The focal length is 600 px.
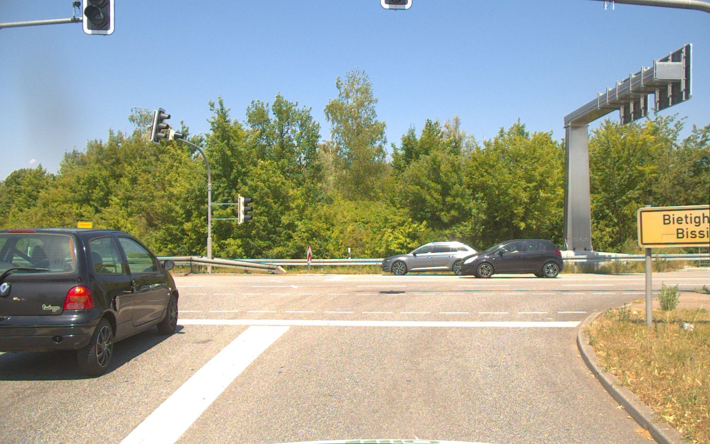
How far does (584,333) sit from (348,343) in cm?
304

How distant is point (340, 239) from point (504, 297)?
23.0 m

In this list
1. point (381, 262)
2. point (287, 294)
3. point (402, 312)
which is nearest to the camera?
point (402, 312)

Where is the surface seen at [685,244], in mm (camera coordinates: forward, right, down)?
(7973, 4331, 331)

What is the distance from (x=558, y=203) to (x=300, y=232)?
17.0m

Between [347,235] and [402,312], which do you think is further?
[347,235]

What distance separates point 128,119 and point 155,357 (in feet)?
209

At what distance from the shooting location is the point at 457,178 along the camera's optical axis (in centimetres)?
3316

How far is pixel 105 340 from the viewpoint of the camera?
5910mm

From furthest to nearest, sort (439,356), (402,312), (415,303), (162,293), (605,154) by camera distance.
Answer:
(605,154) > (415,303) > (402,312) > (162,293) > (439,356)

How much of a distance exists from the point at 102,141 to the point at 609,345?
49025 millimetres

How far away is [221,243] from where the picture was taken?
36.4 m

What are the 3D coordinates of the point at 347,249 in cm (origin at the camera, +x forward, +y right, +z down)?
(3457, -75, 172)

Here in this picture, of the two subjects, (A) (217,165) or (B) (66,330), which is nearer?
(B) (66,330)

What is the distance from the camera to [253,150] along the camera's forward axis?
135ft

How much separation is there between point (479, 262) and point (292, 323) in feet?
51.5

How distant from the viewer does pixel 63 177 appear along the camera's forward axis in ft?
172

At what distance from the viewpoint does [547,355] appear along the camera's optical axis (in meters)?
6.85

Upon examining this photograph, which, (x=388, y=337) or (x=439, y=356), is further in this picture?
(x=388, y=337)

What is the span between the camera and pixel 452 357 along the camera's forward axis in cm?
681

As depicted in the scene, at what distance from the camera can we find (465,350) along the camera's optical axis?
7045 mm

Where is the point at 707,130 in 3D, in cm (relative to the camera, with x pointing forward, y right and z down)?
(3688, 2140, -517)

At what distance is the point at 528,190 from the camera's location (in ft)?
108
